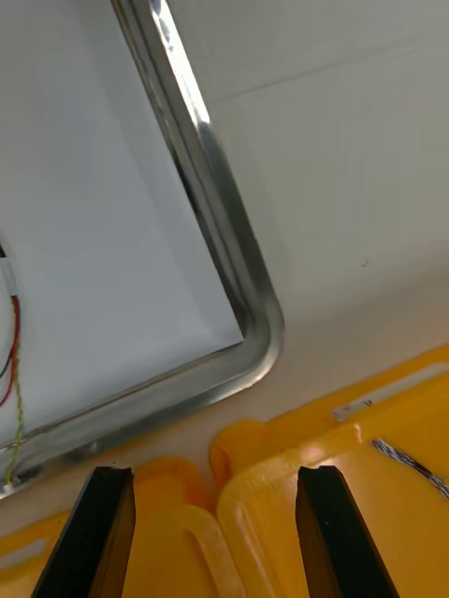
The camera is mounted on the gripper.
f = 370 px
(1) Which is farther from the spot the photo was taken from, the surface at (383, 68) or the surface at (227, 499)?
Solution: surface at (383, 68)
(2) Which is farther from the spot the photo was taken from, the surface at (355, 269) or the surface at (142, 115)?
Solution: surface at (355, 269)
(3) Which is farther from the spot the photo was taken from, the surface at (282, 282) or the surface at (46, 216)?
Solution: surface at (282, 282)
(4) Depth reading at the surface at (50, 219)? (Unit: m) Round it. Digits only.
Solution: 0.23
